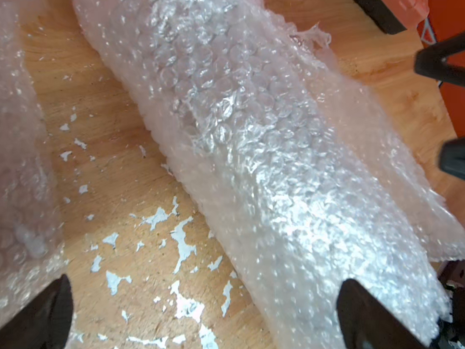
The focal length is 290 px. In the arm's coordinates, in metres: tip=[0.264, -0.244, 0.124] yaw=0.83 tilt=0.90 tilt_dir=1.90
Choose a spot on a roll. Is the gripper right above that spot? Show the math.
Roll: at (236, 105)
Where the gripper would land: (123, 260)
Error right in the image ≈ 0.029 m
Error up in the image ≈ 0.074 m
Image right, in the arm's axes = (cos(yaw), sin(yaw)) = (cos(0.83), sin(0.83)) = (0.675, 0.738)
Image up, in the arm's axes = (-sin(yaw), cos(yaw)) = (-0.738, 0.675)
Move = error right × image right + error up × image up = 0.029 × (0.675, 0.738) + 0.074 × (-0.738, 0.675) = (-0.035, 0.071) m
New position = tip + move = (0.264, -0.244) + (-0.035, 0.071) = (0.229, -0.173) m
Length of the move = √((-0.035)² + 0.071²) = 0.079 m
Lined up (within 0.02 m)? 0.079 ≥ 0.02, so no
